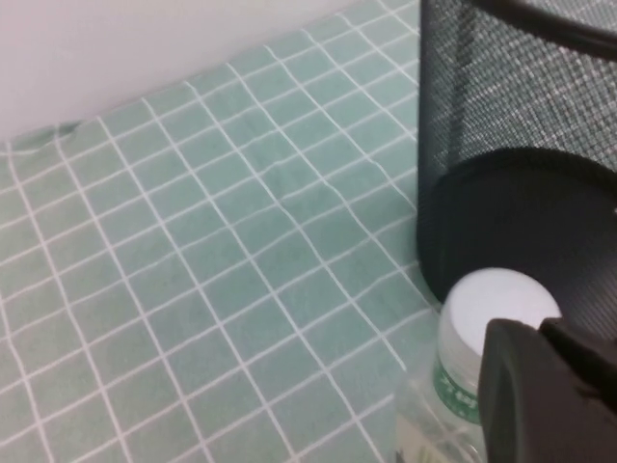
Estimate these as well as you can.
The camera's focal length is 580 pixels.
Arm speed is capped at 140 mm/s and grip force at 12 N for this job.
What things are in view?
A black mesh container, a clear object with a white round top, a green surface with a white grid, and a dark gripper part.
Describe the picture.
A dark gripper is close to a clear item with a white round top, beside a black mesh container on a green surface lined with a white grid.
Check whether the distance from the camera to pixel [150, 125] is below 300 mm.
no
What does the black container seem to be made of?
Metal mesh, by the look of it.
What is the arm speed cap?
140 mm/s
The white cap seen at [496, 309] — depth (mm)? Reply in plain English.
The white cap seen at [496, 309] has a depth from the camera of 210 mm.
